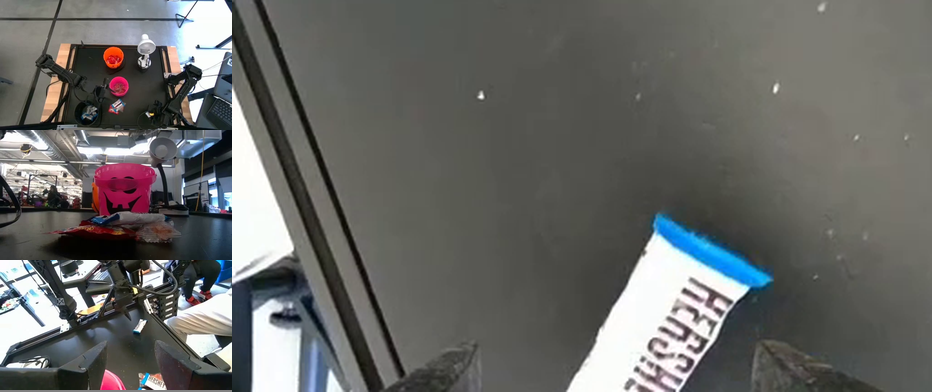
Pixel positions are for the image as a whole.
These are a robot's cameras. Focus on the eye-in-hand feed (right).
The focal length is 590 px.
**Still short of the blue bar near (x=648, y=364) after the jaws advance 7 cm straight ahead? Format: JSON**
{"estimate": false}

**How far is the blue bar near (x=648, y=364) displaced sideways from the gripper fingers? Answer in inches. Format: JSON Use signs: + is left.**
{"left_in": -0.4}

